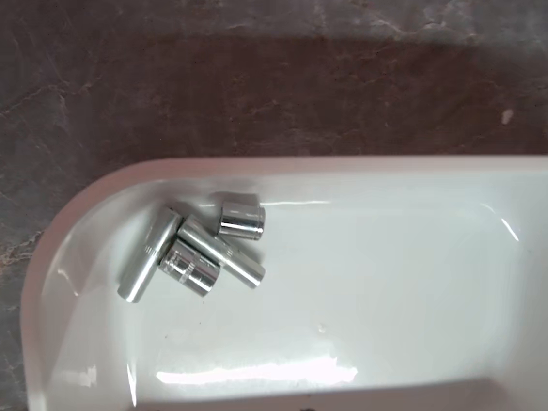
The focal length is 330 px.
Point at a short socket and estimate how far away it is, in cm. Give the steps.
Position in the image: (195, 271)
Opposite edges: (167, 253), (214, 283)
Size in the image = sqrt((214 - 167)^2 + (283 - 253)^2) = 56 px
Real size: about 2.6 cm
Distance = focal length * real size / size in the image = 330 * 2.6 / 56 = 15.3 cm
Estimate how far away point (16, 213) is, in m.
0.16
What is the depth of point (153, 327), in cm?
17.0
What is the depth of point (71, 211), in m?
0.10
